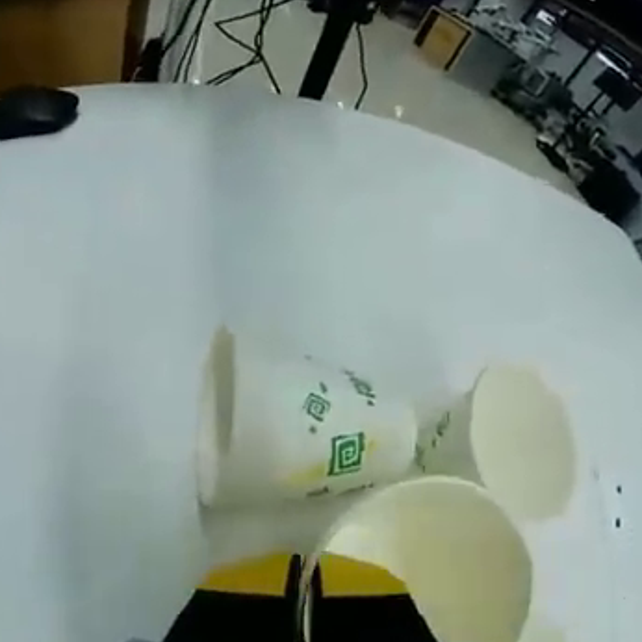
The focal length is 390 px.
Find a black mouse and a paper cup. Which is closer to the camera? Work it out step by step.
Black mouse: at (28, 110), depth ≈ 22.4 cm
Paper cup: at (292, 429), depth ≈ 13.5 cm
Depths: 13.5 < 22.4
Closer: paper cup
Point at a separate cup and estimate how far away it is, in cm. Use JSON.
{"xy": [436, 535], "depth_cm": 13.2}
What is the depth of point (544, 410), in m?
0.156
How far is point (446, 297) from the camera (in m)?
0.291
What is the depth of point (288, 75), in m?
1.863
